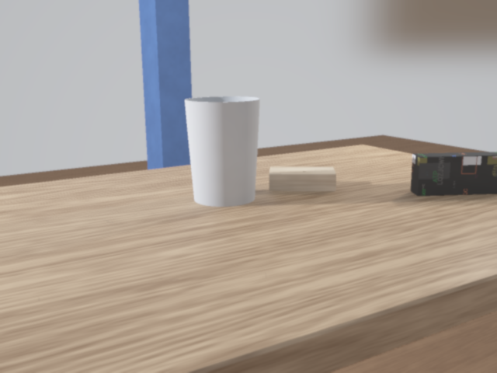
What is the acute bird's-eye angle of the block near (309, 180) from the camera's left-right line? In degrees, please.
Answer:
4
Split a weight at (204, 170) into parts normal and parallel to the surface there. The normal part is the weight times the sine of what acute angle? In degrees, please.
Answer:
4
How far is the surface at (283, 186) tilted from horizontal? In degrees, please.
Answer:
90
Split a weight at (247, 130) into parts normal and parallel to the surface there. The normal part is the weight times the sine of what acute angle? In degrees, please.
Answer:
3
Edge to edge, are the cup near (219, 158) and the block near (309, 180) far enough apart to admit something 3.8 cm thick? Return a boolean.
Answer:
False
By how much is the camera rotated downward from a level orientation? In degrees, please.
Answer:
13
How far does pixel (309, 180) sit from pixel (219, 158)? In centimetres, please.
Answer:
12.6
